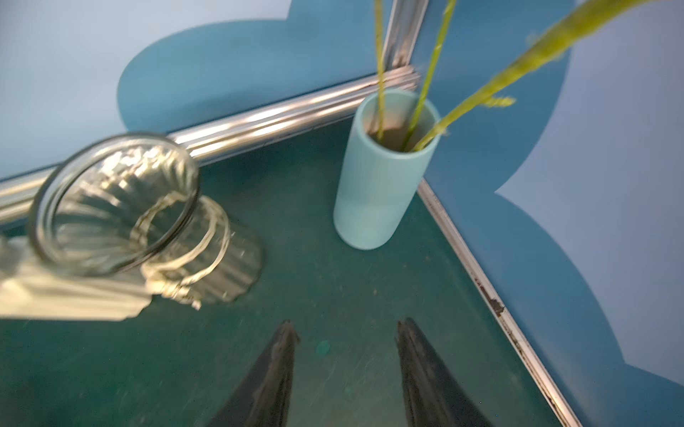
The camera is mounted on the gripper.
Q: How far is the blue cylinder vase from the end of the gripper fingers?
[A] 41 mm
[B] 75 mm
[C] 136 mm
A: [C]
